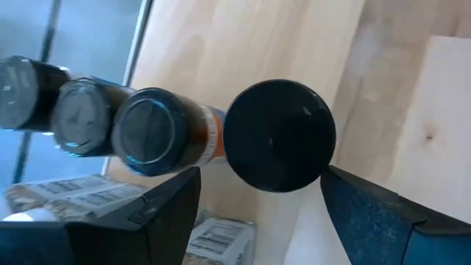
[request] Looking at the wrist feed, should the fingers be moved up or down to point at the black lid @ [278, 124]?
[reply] It's up.
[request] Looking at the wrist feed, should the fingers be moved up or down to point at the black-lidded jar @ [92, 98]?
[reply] It's up.
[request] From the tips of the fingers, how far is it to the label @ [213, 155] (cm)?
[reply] 4.3cm in a straight line.
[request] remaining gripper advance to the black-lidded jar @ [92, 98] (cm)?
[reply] 2.9cm.
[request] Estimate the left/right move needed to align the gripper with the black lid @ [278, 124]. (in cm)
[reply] About 0.6cm to the right, I think.
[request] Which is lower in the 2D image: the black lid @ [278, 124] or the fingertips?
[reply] The fingertips are lower in the 2D image.
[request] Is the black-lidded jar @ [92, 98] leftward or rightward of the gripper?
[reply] The answer is left.
